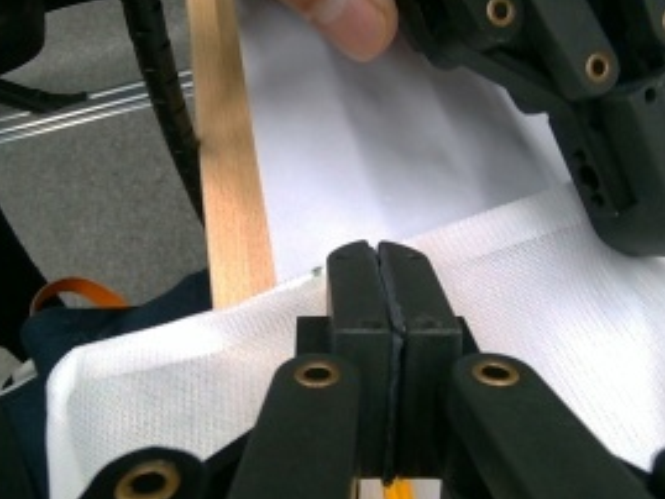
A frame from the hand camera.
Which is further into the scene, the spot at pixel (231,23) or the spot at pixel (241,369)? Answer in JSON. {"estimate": "spot at pixel (231,23)"}
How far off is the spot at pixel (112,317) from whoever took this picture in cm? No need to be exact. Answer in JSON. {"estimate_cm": 21}
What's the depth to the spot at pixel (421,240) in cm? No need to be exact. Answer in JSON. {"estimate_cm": 12}
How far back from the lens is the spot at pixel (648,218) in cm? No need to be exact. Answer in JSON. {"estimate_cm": 11}
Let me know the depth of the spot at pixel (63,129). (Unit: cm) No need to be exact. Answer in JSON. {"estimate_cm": 111}
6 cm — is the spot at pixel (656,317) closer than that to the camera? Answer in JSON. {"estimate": false}
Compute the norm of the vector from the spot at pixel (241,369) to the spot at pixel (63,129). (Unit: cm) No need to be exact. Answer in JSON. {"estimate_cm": 117}
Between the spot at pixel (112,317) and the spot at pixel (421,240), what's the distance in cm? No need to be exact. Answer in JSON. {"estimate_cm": 14}
